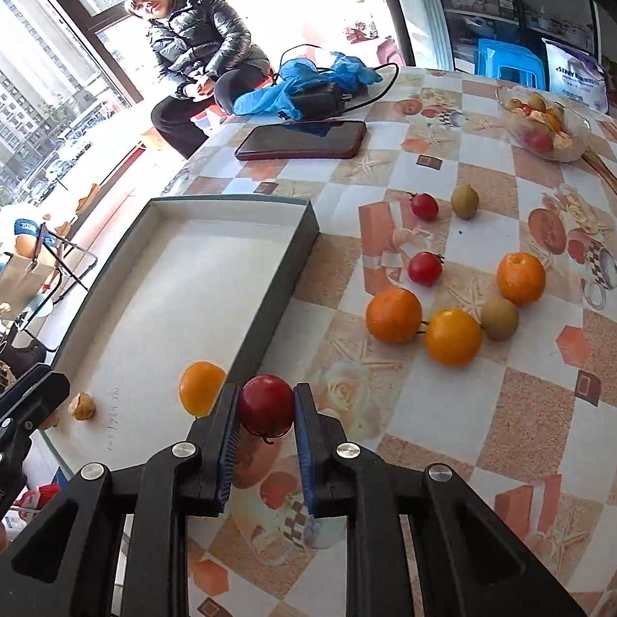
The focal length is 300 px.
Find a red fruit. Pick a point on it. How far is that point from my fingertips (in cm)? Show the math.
Where the fingertips would meet: at (269, 397), depth ~ 12.9 cm
Red fruit: at (268, 396), depth ~ 11.2 cm
Ahead = object depth - fingertip depth = 11.2 - 12.9 = -1.7 cm
Right of the fingertips ~ -0.1 cm
Down from the fingertips ~ -0.5 cm
Distance = sqrt(ahead**2 + right**2 + down**2) = sqrt((-1.7)**2 + (-0.1)**2 + (-0.5)**2) = 1.8 cm
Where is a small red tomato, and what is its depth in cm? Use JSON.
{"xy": [425, 266], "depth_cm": 18.1}
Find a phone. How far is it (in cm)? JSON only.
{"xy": [333, 138], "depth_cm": 29.9}
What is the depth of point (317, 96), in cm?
31.7
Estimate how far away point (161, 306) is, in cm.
27.6
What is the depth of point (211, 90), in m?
1.027
